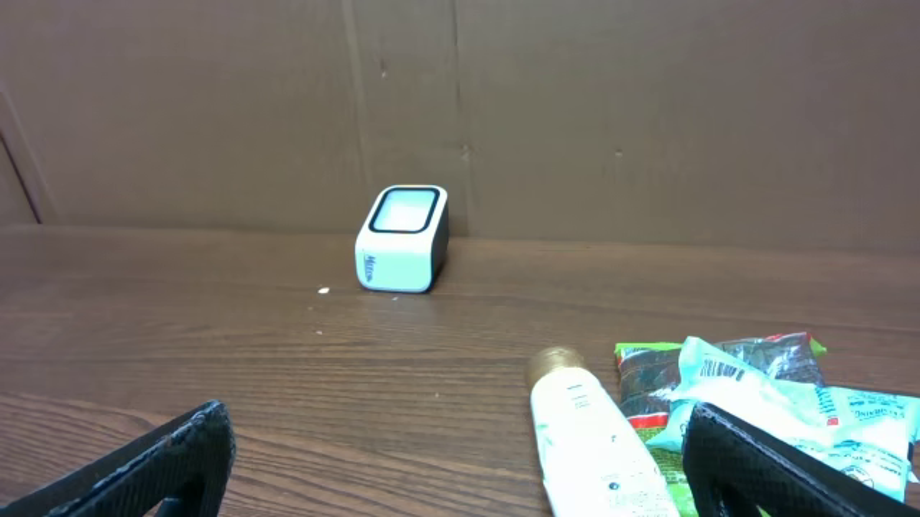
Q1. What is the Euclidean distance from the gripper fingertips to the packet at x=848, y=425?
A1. 9.5 in.

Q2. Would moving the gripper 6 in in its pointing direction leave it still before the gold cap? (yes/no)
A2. Yes.

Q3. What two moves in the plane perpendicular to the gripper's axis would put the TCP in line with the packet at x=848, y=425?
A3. Right: 7.7 in / down: 4.0 in.

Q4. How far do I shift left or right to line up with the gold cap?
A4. Right: 2.7 in.

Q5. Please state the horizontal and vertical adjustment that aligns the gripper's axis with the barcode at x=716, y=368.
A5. Right: 6.1 in / down: 4.2 in.

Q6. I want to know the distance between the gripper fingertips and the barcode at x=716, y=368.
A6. 9.6 in.

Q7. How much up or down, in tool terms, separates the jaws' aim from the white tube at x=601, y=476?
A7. Down: 5.7 in.

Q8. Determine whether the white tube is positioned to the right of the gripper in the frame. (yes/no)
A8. Yes.

